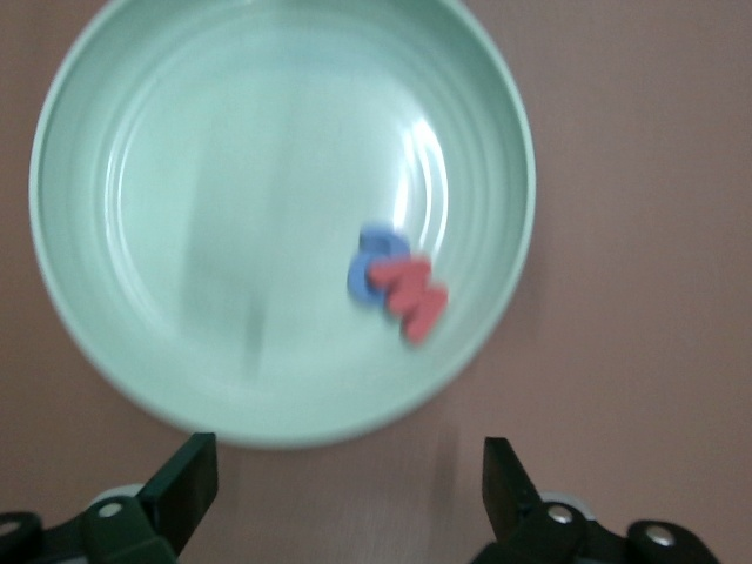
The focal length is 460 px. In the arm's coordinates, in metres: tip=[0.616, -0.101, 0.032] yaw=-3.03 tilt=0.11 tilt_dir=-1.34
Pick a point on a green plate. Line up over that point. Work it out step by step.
Green plate: at (235, 176)
Spot straight below the gripper: (357, 430)
Offset right in the image ≈ -0.051 m
Offset up in the image ≈ 0.112 m
Image right, in the arm's axes = (cos(yaw), sin(yaw)) = (cos(-3.03), sin(-3.03)) = (-0.994, -0.111)
Image up, in the arm's axes = (-sin(yaw), cos(yaw)) = (0.111, -0.994)
Move = offset right × image right + offset up × image up = -0.051 × (-0.994, -0.111) + 0.112 × (0.111, -0.994) = (0.063, -0.106) m
New position = tip + move = (0.616, -0.101) + (0.063, -0.106) = (0.679, -0.207) m
Distance to move = √(0.063² + (-0.106)²) = 0.123 m
Lined up already (within 0.02 m)? 0.123 ≥ 0.02, so no
